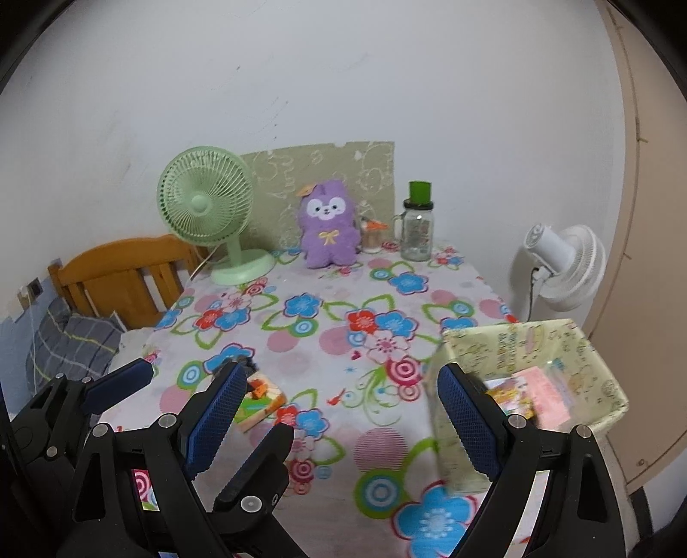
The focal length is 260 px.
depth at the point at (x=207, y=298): 55.3 cm
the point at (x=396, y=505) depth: 19.4 cm
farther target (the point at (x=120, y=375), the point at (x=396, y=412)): The point at (x=396, y=412)
